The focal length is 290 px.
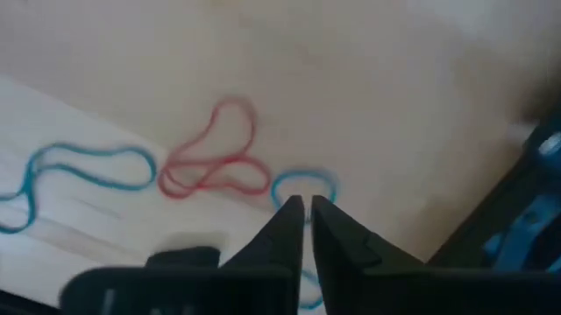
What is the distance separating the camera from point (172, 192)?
19.8 centimetres

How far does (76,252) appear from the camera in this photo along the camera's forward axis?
0.725ft

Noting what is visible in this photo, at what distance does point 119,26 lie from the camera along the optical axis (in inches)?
6.10

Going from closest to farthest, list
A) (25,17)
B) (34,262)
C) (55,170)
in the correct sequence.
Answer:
(25,17) → (55,170) → (34,262)

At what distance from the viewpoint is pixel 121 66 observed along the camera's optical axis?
164 mm

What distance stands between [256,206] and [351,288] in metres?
0.143

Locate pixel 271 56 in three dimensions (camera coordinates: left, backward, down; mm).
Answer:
(4, -160, -56)

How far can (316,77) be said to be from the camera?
165 millimetres

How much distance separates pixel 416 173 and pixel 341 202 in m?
0.053

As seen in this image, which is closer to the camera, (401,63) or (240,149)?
(401,63)

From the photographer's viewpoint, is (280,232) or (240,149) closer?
(280,232)

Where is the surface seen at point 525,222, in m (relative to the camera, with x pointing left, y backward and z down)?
(-0.155, -0.178, 0.042)

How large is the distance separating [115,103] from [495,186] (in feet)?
0.828

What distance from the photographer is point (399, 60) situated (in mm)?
161

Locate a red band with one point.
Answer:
[215,162]

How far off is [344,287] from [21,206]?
24.4 centimetres

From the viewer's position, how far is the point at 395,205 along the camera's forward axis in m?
0.199

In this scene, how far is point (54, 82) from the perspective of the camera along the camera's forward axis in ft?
0.550
